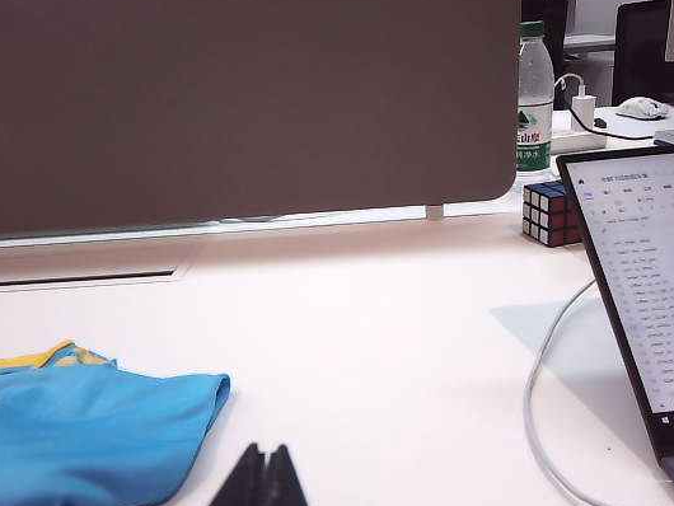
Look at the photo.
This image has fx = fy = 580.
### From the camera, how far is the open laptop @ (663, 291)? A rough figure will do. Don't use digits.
Thirty-eight centimetres

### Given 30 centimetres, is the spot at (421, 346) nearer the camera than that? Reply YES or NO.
NO

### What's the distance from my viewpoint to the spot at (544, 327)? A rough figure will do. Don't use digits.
Fifty-one centimetres

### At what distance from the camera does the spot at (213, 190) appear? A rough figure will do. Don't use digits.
Seventy-four centimetres

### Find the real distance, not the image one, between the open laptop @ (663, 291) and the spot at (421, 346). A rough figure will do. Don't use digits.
Nineteen centimetres

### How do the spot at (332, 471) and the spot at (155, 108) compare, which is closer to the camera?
The spot at (332, 471)

